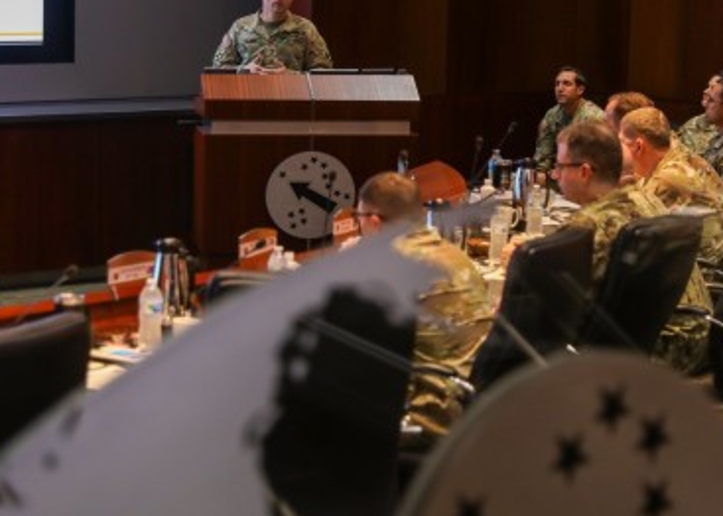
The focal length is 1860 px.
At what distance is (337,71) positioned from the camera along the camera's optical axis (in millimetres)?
7913

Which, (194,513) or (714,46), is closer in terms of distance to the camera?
(194,513)

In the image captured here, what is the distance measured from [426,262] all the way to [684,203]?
4.51 meters

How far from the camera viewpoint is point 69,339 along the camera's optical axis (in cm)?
319

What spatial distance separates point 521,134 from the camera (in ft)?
36.1

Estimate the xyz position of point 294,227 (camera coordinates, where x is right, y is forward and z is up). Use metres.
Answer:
(-0.28, 7.80, 0.13)

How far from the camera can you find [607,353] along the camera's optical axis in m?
0.82

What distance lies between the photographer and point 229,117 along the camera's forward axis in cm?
764

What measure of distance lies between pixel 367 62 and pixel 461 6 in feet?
2.45

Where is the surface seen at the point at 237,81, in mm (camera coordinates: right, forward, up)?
(-514, 7695, 730)

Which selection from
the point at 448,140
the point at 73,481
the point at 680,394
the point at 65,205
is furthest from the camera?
the point at 448,140

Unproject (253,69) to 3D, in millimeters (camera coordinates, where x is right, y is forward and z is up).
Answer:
(-454, 7793, 789)

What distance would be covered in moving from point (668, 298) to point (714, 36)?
9.28 metres

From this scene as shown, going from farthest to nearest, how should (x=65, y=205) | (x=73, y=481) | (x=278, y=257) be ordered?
(x=65, y=205), (x=278, y=257), (x=73, y=481)

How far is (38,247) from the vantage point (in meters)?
8.86

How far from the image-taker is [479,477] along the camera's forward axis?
0.73 metres

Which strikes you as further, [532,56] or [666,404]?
[532,56]

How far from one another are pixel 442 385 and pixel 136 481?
0.69ft

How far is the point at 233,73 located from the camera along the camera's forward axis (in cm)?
774

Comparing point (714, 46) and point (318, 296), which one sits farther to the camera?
point (714, 46)

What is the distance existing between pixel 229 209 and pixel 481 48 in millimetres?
3390

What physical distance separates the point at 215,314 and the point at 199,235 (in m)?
6.99

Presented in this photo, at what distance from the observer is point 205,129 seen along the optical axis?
7.66 meters
